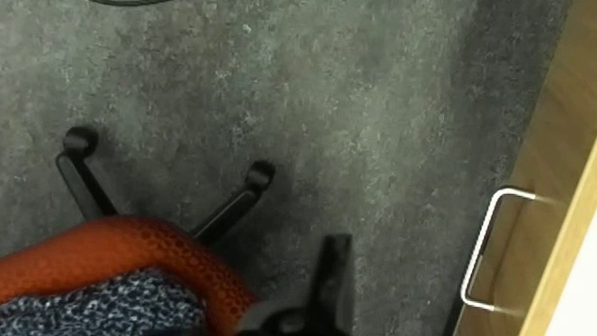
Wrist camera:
<question>At what distance from the camera does point <196, 39> appear (feet)? A rough figure will do. Return JSON.</question>
<answer>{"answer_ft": 4}</answer>
<question>Depth of point <307, 174> from the viewer (feet)? A rough figure will do. Return JSON.</question>
<answer>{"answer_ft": 4}</answer>
<question>Give an estimate of the distance between point <570, 230> and point <307, 174>. In feet, please. A rough figure will do. Return JSON.</question>
<answer>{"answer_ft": 3}</answer>
<question>How far away from the viewer does point <412, 169> sit (feet)? A rough figure will do. Return JSON.</question>
<answer>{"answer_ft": 4}</answer>
<question>What's the depth of point <32, 103> in this frame (feet)? A rough figure will do. Return JSON.</question>
<answer>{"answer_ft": 5}</answer>
<question>Depth comparison between point <570, 230> and point <57, 194>: which is farther? Return JSON.</question>
<answer>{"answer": "point <57, 194>"}</answer>
<question>Give me the depth of point <120, 202>. In feet, please. A rough figure will do. Return JSON.</question>
<answer>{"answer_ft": 5}</answer>
